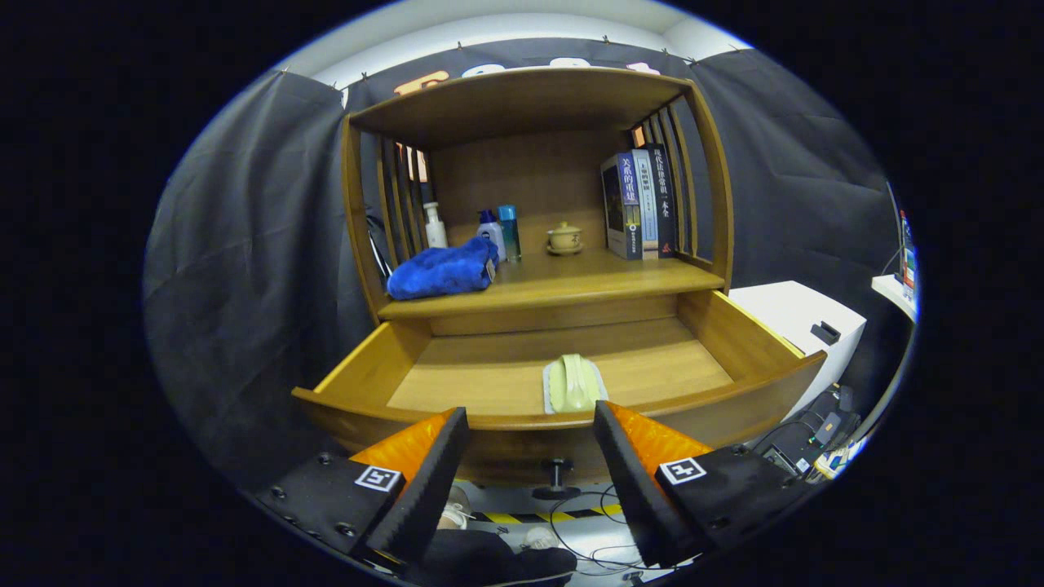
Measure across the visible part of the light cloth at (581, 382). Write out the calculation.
Physical size ≈ 7.9 cm
Edges: (542, 385), (603, 381)
Size in pixels = sqrt((603 - 542)^2 + (385 - 381)^2) = 61 px
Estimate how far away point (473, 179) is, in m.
0.619
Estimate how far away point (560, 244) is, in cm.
59.6
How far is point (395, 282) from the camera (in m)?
0.393
